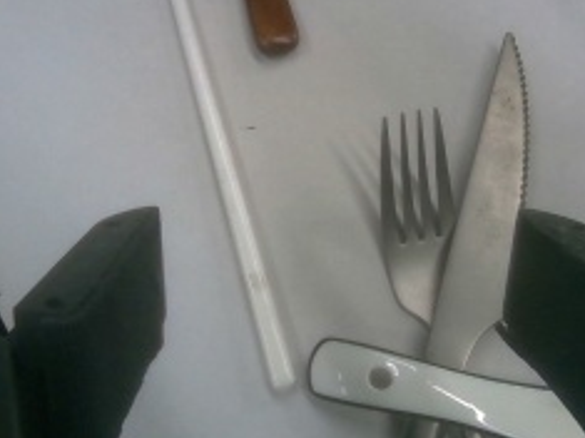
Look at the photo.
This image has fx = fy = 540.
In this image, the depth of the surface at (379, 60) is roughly 19.1 centimetres.
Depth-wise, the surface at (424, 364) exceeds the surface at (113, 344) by 7.5 centimetres.
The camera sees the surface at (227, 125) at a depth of 18.4 centimetres.
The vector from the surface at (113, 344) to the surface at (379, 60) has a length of 14.8 centimetres.
